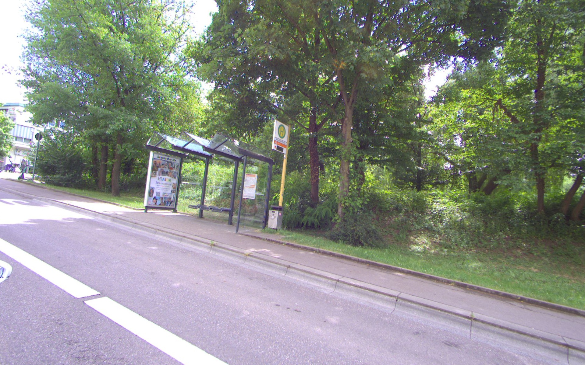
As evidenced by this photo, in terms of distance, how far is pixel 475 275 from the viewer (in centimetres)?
684

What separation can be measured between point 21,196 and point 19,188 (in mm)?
3015

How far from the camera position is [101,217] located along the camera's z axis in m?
9.09

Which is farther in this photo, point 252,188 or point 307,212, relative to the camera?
point 307,212

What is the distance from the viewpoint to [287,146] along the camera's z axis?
9944 millimetres

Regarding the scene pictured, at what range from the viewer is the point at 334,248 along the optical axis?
7.93 meters

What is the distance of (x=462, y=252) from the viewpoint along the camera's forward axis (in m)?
9.86

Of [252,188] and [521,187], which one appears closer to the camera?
[521,187]

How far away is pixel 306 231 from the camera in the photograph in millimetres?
11979

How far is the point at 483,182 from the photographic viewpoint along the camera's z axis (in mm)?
22418

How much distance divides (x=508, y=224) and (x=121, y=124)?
16336 millimetres

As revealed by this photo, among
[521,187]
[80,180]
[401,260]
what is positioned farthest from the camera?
[80,180]

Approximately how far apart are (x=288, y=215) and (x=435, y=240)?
18.1ft

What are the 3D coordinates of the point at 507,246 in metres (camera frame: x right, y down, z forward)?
(7.01, 1.77, 9.87)

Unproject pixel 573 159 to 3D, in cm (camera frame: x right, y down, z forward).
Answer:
(749, -81, 804)

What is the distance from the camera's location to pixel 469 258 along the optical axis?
9341mm

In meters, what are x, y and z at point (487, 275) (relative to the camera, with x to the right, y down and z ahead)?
(4.60, 1.95, 7.14)

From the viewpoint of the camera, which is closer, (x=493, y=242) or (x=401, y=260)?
(x=401, y=260)

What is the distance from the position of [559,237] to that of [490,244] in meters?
2.41

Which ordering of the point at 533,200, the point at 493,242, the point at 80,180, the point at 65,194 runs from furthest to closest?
the point at 80,180
the point at 65,194
the point at 533,200
the point at 493,242

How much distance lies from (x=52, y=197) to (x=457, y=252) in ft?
50.8

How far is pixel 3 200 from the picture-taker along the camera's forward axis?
10.3m

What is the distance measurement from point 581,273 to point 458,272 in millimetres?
4149
